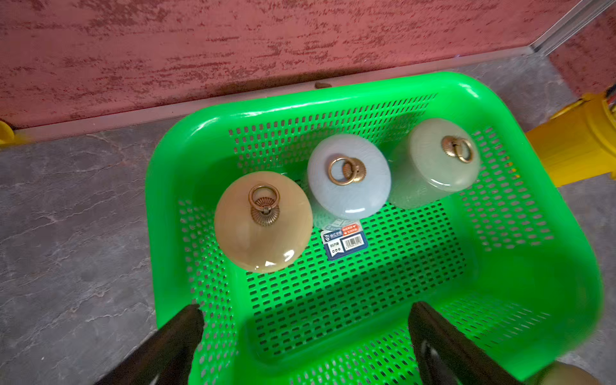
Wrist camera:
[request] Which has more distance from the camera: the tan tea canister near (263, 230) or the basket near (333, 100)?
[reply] basket
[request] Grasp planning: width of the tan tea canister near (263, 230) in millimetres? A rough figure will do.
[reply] 78
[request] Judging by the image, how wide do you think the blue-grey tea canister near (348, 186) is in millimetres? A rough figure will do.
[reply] 79
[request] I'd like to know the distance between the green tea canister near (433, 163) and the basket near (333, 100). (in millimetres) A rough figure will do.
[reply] 116
